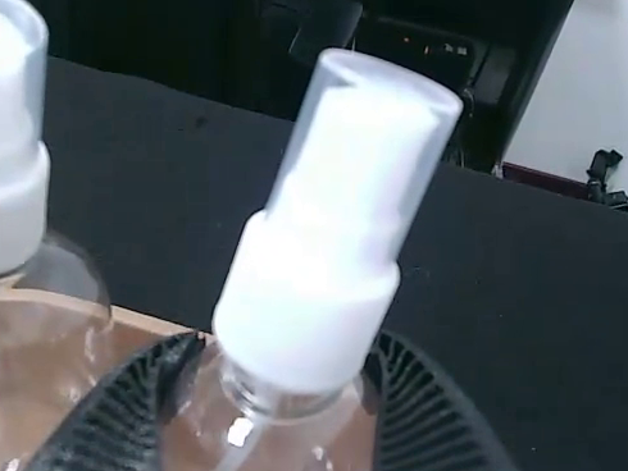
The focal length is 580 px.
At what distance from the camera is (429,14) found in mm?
1551

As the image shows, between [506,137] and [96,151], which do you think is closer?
[96,151]

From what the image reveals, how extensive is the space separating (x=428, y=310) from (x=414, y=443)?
0.566 feet

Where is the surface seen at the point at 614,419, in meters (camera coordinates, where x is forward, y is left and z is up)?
(0.234, -0.119, -0.073)

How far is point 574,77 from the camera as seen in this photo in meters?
1.534

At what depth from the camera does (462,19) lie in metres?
1.528

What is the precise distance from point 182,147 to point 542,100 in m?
1.516

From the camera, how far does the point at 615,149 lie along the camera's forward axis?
1.504 metres

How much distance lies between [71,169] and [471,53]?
1.464m

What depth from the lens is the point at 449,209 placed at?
31.9 cm

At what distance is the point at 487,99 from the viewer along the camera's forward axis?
5.309 feet

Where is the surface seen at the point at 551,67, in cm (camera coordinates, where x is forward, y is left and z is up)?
(156.4, -63.2, 44.8)

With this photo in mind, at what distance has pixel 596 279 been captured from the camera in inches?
11.71

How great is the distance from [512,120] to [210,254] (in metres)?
1.469

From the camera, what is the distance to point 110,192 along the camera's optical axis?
0.854 ft

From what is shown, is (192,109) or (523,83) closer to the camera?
(192,109)

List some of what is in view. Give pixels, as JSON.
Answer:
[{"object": "bottle", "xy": [318, 245]}]

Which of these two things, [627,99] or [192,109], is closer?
[192,109]
